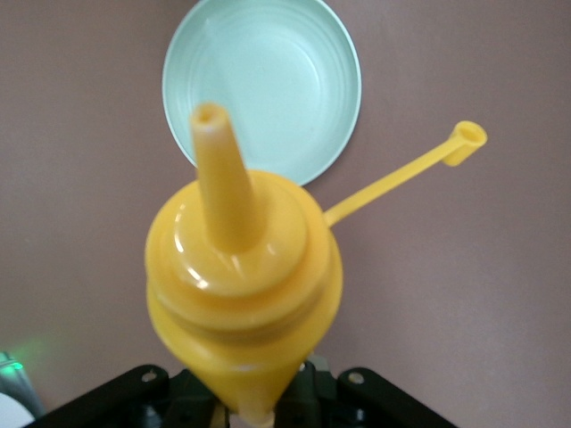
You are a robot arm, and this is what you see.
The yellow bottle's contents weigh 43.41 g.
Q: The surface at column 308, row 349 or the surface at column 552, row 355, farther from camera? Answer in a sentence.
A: When the surface at column 308, row 349 and the surface at column 552, row 355 are compared by camera distance, the farther is the surface at column 552, row 355.
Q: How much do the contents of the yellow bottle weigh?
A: The contents of the yellow bottle weigh 43.41 g.
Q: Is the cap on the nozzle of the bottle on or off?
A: The cap is off, hanging out to the side on its strap.
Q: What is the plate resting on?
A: The plate is resting on a plain brownish surface.
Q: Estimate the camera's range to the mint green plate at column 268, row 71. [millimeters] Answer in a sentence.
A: The mint green plate at column 268, row 71 has a depth from the camera of 349 millimeters.
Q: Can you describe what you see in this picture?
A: A yellow squeeze bottle with an uncapped nozzle is between black gripper fingers, with a pale mint green plate on a brownish surface beyond it.
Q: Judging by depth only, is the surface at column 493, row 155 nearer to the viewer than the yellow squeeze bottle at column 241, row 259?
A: No.
